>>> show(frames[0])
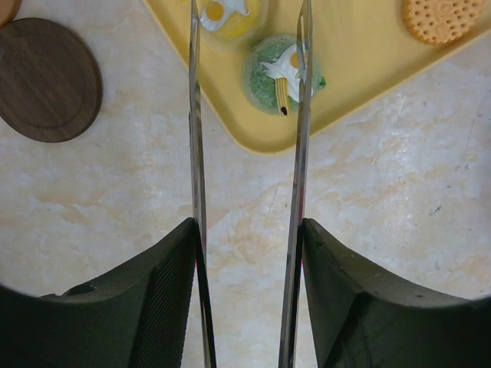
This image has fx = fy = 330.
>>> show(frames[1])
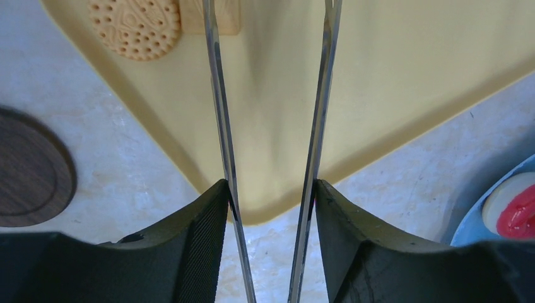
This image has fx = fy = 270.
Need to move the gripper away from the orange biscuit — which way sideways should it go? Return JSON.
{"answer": "right"}
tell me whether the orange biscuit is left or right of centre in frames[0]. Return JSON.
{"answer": "right"}
